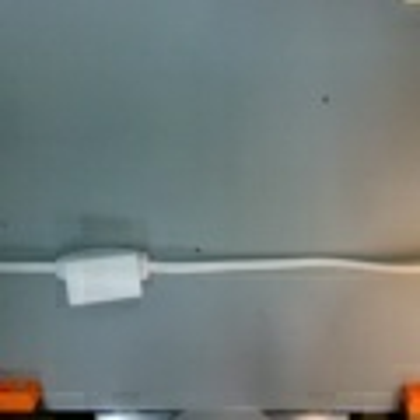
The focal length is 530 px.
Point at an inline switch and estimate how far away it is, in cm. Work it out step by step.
Pixel: (103, 278)
Opposite edges: (101, 250), (101, 302)
Span in the image = 302 - 250 = 52 px
Physical span ≈ 3.4 cm
Distance from the camera = focal length · physical span / span in the image = 530 · 3.4 / 52 = 34.7 cm
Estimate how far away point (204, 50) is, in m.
0.302
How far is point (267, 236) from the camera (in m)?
0.343
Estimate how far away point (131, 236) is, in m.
0.343
